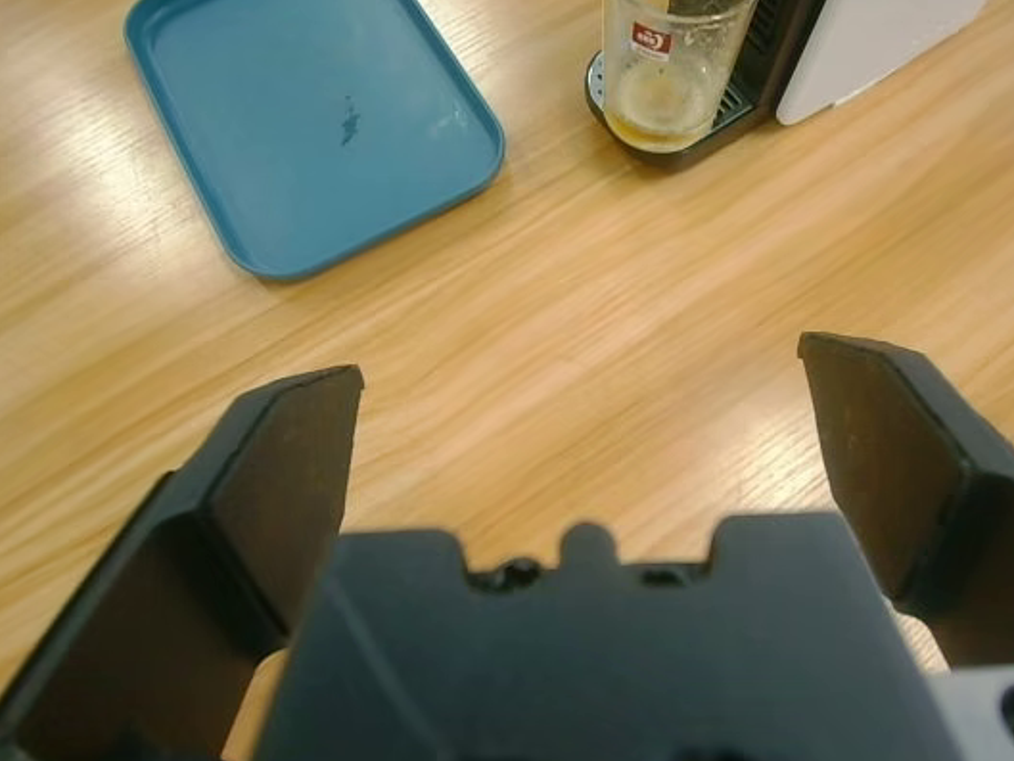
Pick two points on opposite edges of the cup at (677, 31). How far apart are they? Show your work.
Physical size ~ 6.3 cm
Edge pixels: (604, 31), (744, 31)
Size in pixels = 744 - 604 = 140 px
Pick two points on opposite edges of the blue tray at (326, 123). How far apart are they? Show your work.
Physical size ~ 17.3 cm
Edge pixels: (180, 157), (436, 31)
Size in pixels = sqrt((436 - 180)**2 + (157 - 31)**2) = 285 px
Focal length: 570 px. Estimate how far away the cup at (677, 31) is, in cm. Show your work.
Distance = focal length * physical size / size in pixels = 570 * 6.3 / 140 = 25.6 cm
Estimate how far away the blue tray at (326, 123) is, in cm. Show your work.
Distance = focal length * physical size / size in pixels = 570 * 17.3 / 285 = 34.6 cm
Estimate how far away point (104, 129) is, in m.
0.344
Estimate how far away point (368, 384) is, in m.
0.307
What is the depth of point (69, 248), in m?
0.323
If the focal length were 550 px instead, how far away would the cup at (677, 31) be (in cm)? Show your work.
Distance = focal length * physical size / size in pixels = 550 * 6.3 / 140 = 24.8 cm
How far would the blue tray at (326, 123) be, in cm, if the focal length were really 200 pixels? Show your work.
Distance = focal length * physical size / size in pixels = 200 * 17.3 / 285 = 12.1 cm
